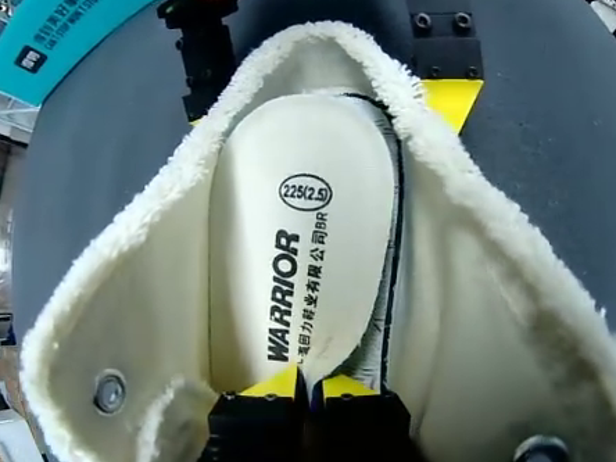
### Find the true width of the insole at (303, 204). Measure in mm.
around 56 mm

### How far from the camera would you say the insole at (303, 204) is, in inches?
around 3.4 in

